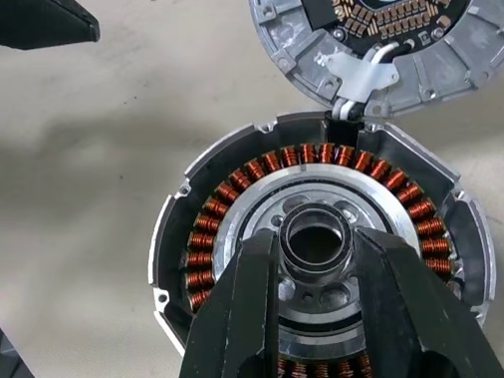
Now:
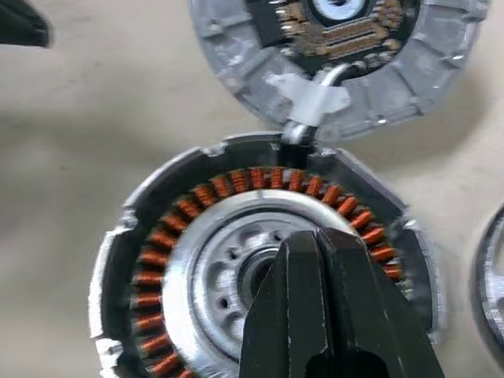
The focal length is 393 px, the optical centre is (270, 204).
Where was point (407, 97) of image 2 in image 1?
[461, 71]
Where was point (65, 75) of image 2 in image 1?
[145, 74]
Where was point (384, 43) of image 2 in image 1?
[437, 20]
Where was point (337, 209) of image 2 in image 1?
[384, 183]
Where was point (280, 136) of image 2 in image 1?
[329, 113]
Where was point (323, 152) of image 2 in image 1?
[372, 128]
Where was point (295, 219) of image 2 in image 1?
[341, 190]
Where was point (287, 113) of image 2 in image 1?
[336, 90]
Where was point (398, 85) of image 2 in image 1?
[451, 60]
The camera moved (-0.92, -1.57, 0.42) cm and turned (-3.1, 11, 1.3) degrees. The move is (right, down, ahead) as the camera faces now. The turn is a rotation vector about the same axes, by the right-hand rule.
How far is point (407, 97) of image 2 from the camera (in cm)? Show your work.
Same point in image 1: (461, 71)
Lens distortion: small
Corrected for the turn = (461, 71) rotated by (3.1, -11, -1.3) degrees = (374, 54)
Parallax in y = 54 - 97 = -43 px
Pixels from centre = 54 - 204 = -150 px
Depth = (focal length · move down - pixels from centre · move ahead) / parallax = (393 · (-1.57) - (-150) · 0.42) / (-43) = (-617.01 - (-63)) / (-43) = -554.01 / (-43) = 12.9 cm
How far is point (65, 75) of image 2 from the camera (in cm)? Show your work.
Same point in image 1: (145, 74)
Lens distortion: small
Corrected for the turn = (145, 74) rotated by (3.1, -11, -1.3) degrees = (48, 41)
Parallax in y = 41 - 75 = -34 px
Pixels from centre = 41 - 204 = -163 px
Depth = (focal length · move down - pixels from centre · move ahead) / parallax = (393 · (-1.57) - (-163) · 0.42) / (-34) = (-617.01 - (-68.46)) / (-34) = -548.55 / (-34) = 16.1 cm
